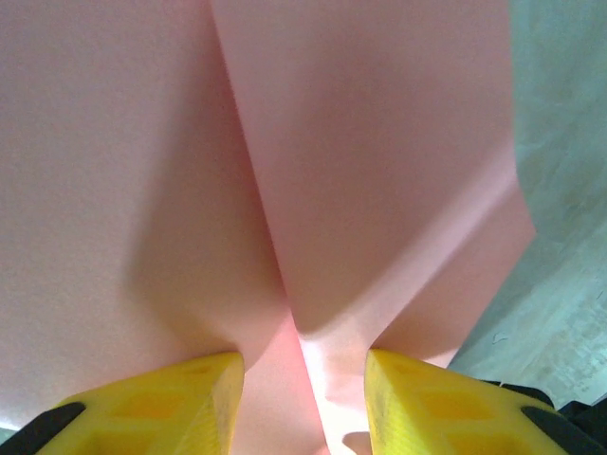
Q: Compute the depth difference, the spot at x=550, y=361 minus the spot at x=48, y=324. A rough figure will do. Tell me briefly.
A: by 0.19 m
Q: how far apart the spot at x=115, y=373 and the spot at x=209, y=318
A rough figure will do. Tell me briefly.
A: Around 0.02 m.
Q: From this vantage point, how far off is the spot at x=515, y=242? A rough figure will do. Tell me briefly.
A: Close to 0.14 m.
Q: What's the length of the vector from the spot at x=550, y=361 to the spot at x=48, y=324? A rough figure will do. Tell me briefly.
A: Estimated: 0.30 m.
Q: Which is the far one, the spot at x=392, y=389 or the spot at x=433, y=183? Tell me briefly.
A: The spot at x=433, y=183, I'd say.
Q: Less than 0.2 m between the lens and the spot at x=115, y=373?
A: Yes.
Q: what is distance of the spot at x=209, y=318 to the camera
A rough figure will do. Tell me briefly.
A: Roughly 0.08 m from the viewpoint.
Q: How far off is the spot at x=433, y=183 from the spot at x=392, y=389? A rough figure will do. Tell me briefly.
A: Just about 0.05 m.
